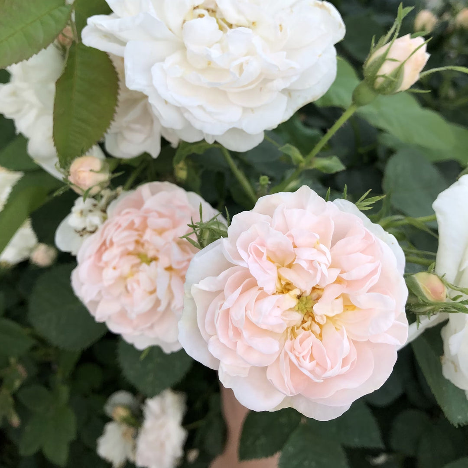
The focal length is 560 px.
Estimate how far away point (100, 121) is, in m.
0.205
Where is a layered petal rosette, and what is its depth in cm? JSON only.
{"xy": [297, 306], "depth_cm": 17.8}
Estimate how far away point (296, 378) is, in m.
0.173
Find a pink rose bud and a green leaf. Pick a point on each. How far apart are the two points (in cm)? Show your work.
Pink rose bud: pixel (396, 65), depth ≈ 20.3 cm
Green leaf: pixel (83, 101), depth ≈ 20.2 cm
Difference across the image ≈ 11.3 cm
Depth difference = 20.3 - 20.2 = 0.1 cm
Total distance = √(difference across the image² + depth difference²) = √(11.3² + 0.1²) = 11.3 cm
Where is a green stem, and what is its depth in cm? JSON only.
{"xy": [316, 150], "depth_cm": 22.4}
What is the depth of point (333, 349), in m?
0.171
